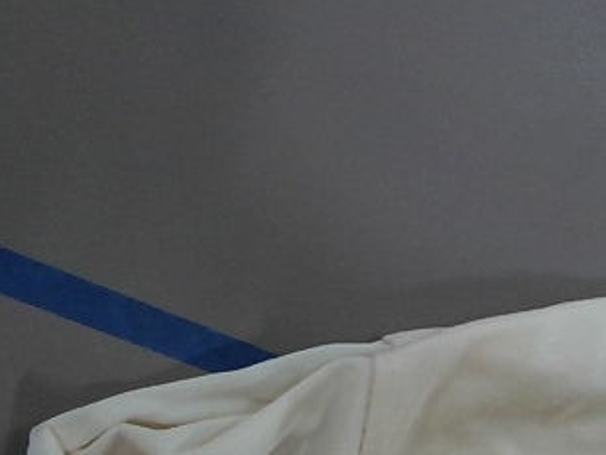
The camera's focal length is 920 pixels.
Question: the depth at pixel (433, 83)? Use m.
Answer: Approx. 0.244 meters

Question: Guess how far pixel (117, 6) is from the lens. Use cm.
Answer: Approx. 22.7 centimeters

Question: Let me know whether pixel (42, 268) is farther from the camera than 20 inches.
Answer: Nope

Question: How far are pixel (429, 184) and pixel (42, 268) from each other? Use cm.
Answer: Approx. 9.9 centimeters

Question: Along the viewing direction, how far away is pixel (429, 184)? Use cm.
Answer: Approx. 24.4 centimeters

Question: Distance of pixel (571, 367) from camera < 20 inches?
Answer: Yep

